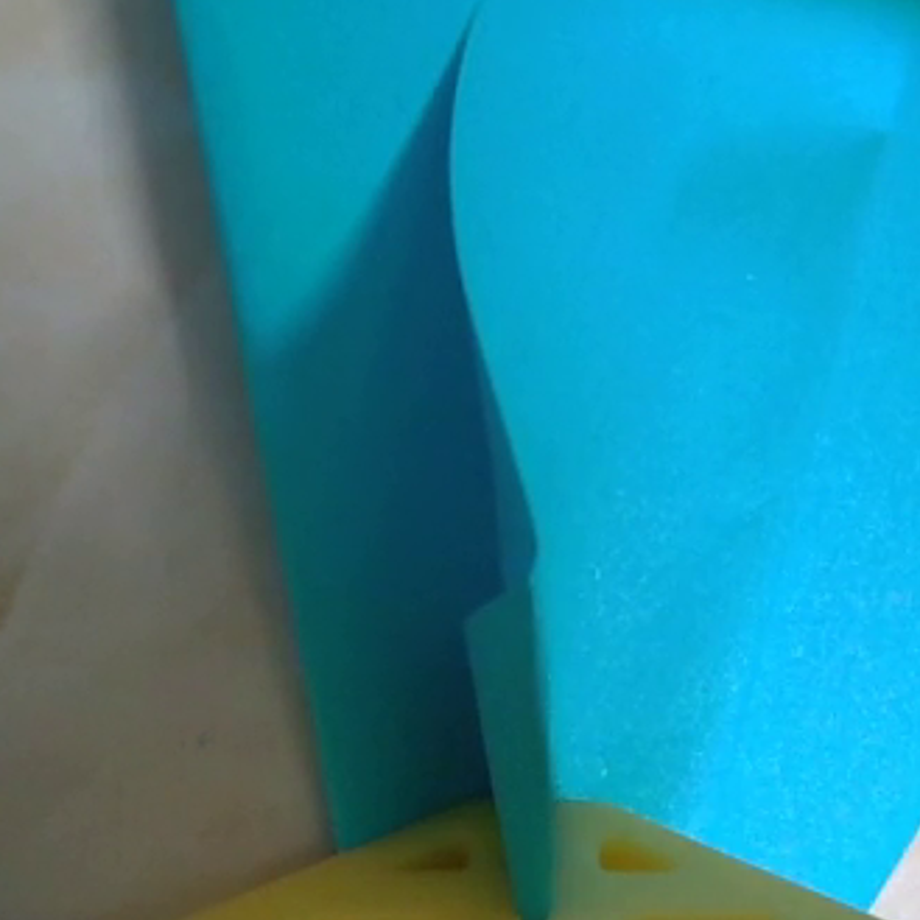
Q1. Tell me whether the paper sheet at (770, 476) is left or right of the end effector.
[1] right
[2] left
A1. 1

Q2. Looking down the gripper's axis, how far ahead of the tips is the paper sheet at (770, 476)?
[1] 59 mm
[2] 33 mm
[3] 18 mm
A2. 3

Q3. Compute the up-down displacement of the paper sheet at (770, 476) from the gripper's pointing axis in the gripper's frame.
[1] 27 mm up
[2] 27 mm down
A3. 1

